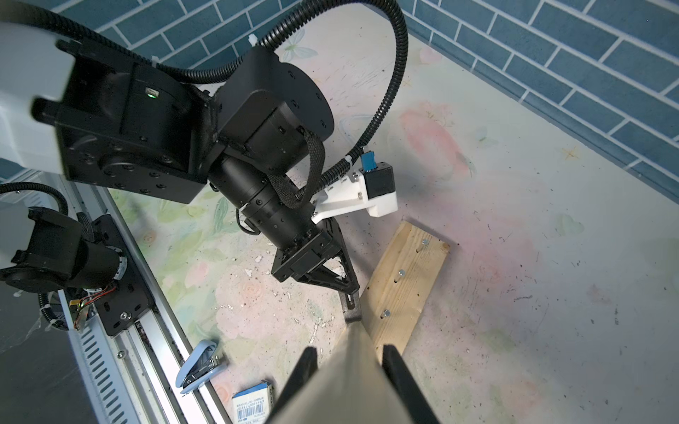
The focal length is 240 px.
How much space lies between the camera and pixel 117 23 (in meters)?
0.446

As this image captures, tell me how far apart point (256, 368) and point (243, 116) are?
323mm

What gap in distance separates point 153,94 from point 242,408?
346 millimetres

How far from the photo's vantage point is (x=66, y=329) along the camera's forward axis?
37.5cm

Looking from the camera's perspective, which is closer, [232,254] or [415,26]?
[232,254]

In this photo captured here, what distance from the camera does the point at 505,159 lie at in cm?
43.8

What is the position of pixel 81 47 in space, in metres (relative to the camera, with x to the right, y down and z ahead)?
(-0.140, -0.087, 0.128)

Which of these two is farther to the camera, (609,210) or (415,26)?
(415,26)

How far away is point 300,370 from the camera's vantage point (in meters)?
0.075

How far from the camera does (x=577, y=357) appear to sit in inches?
12.72

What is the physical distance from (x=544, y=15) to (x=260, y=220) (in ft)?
1.827

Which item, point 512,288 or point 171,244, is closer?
point 512,288

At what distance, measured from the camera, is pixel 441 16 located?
20.78 inches

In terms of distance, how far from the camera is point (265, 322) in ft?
1.185

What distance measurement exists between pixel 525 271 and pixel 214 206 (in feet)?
1.742

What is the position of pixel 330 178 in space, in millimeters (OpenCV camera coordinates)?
(-12, -36, 222)

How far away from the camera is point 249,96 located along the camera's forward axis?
0.152 m

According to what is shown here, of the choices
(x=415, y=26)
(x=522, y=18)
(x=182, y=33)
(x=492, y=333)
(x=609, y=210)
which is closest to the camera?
(x=492, y=333)

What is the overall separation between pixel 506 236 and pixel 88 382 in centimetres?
67.0

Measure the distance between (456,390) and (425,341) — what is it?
6.5 centimetres

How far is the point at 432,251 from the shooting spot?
34.6cm

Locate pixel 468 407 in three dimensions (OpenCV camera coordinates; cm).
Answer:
(16.3, 22.8, 31.0)

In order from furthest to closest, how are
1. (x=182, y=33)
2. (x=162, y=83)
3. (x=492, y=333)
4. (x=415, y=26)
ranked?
(x=415, y=26), (x=182, y=33), (x=492, y=333), (x=162, y=83)
